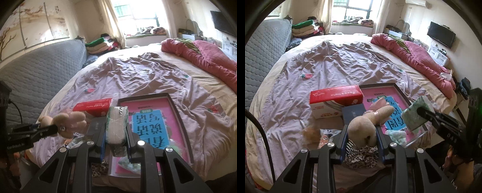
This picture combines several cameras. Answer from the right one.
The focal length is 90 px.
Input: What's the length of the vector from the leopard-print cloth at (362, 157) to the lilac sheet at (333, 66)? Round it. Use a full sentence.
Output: Going straight from the leopard-print cloth at (362, 157) to the lilac sheet at (333, 66) covers 51 cm.
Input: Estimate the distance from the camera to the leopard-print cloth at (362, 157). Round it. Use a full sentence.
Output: The leopard-print cloth at (362, 157) is at a depth of 20 cm.
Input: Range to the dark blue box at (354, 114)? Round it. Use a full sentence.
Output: From where the picture was taken, the dark blue box at (354, 114) is about 27 cm away.
